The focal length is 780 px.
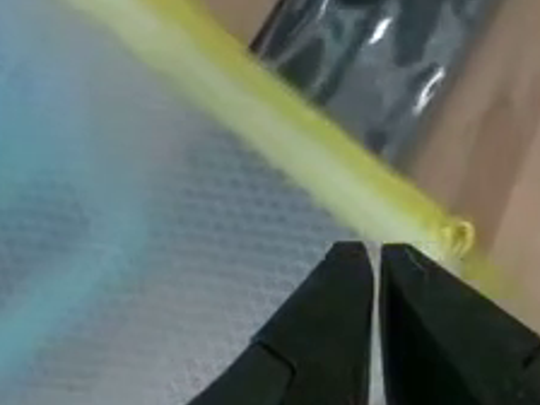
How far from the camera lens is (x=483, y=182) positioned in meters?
0.24

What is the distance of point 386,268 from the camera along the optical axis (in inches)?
3.83

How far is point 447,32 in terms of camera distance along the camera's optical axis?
24.7 cm

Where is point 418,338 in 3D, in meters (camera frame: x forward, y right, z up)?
(0.080, 0.015, -0.014)

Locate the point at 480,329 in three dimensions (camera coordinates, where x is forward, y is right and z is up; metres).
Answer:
(0.078, 0.021, -0.012)

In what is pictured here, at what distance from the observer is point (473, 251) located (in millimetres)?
233

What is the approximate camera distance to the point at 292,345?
0.244ft

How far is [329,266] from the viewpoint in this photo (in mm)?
96

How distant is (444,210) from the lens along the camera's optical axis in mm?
237

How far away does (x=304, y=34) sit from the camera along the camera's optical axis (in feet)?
0.84

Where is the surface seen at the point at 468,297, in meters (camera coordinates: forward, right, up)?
(0.086, 0.022, -0.010)

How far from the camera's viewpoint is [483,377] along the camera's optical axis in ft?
0.22
